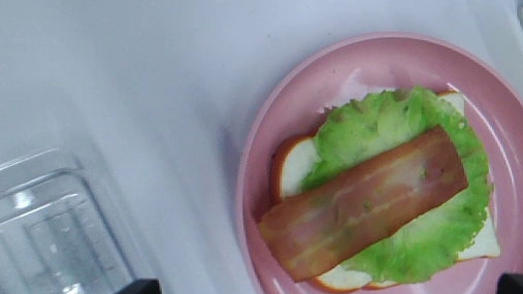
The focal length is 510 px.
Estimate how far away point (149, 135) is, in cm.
27.9
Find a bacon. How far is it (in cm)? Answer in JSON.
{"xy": [326, 224], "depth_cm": 27.4}
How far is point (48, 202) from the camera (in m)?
0.261
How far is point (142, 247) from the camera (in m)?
0.275
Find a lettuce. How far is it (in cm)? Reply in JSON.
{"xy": [365, 128], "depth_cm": 29.1}
